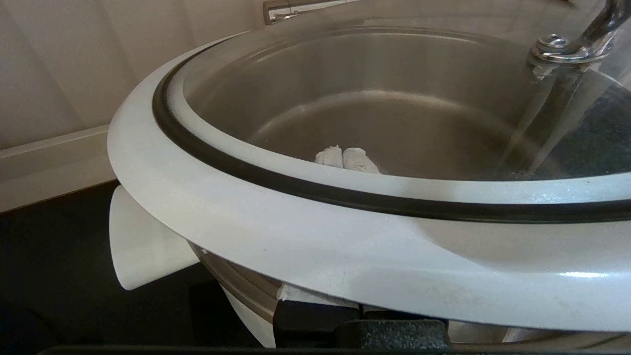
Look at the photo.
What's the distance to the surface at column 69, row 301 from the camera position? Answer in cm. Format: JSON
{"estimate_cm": 25.5}
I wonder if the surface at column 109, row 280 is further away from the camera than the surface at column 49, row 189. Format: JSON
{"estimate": false}
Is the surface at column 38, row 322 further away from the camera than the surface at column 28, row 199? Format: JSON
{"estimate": false}
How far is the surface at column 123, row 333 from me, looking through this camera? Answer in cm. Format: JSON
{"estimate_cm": 23.7}
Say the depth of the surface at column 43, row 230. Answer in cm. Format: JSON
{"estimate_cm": 30.6}
